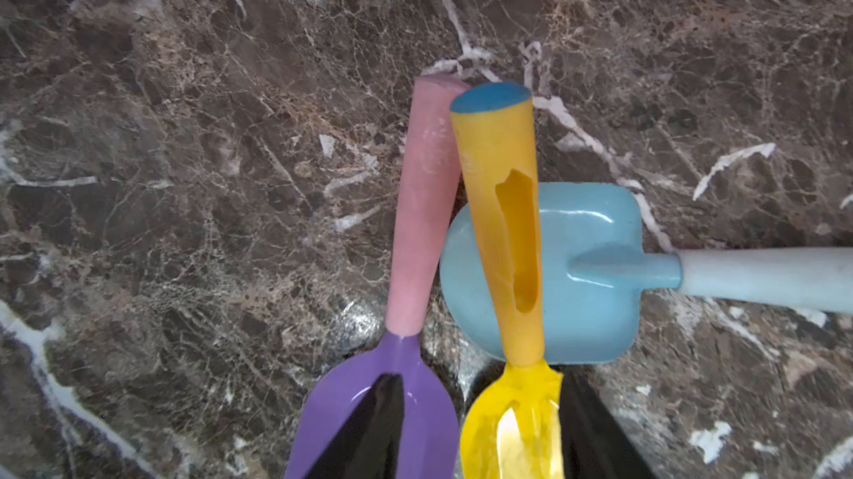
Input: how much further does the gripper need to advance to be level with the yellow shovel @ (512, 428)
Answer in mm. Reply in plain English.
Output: The axial distance from the jaws to the yellow shovel @ (512, 428) is 40 millimeters.
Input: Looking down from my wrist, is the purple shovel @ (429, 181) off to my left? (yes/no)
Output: Yes.
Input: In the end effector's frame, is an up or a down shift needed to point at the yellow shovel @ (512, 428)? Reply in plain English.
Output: In the gripper's frame, the vertical direction toward the yellow shovel @ (512, 428) is down.
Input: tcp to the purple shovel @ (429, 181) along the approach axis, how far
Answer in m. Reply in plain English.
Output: Along the tool axis, the purple shovel @ (429, 181) sits beyond the tool tip by 0.066 meters.
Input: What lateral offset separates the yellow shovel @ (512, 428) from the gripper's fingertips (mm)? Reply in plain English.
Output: The sideways correction needed to align the end effector with the yellow shovel @ (512, 428) is 15 millimeters right.
